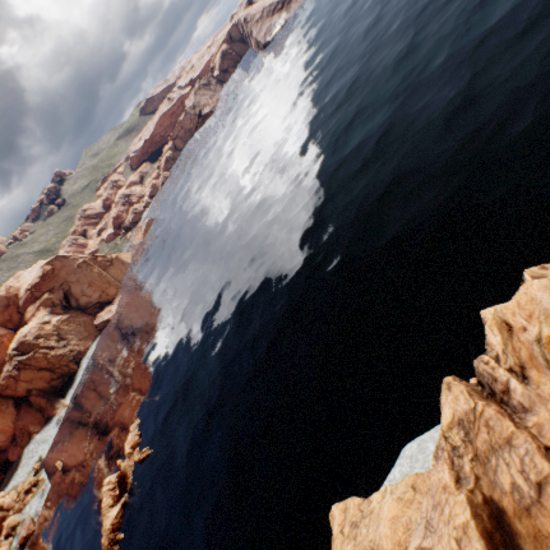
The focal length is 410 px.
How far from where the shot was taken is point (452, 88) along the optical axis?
46078 millimetres

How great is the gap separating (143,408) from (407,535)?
49.2 meters

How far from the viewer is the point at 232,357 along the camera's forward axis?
49556 mm

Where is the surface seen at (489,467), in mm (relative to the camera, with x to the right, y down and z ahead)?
(6340, 5780, 12765)

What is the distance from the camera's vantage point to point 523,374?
42.0ft

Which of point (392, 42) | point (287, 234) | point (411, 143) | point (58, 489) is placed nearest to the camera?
point (411, 143)

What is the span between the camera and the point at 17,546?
6667 cm

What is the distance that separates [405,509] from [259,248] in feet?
138

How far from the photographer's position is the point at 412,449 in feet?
90.0

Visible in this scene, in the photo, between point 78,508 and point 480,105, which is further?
point 78,508

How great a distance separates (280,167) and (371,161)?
23.6 meters

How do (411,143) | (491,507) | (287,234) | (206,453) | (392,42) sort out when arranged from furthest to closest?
(392,42), (287,234), (411,143), (206,453), (491,507)

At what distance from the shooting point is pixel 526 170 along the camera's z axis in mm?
33293

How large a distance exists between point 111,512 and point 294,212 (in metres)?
45.5

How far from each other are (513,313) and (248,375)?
3477cm

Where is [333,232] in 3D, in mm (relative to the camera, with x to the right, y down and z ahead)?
(6474, -4895, 48001)

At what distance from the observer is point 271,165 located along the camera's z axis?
7437cm

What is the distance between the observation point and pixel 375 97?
191 ft

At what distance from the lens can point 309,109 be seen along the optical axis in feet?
246

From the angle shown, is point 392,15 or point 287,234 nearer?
point 287,234

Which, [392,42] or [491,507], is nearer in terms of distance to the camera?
[491,507]

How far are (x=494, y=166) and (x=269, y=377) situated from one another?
28060 mm

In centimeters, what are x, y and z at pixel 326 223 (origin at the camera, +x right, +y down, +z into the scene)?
(586, -622, 5028)
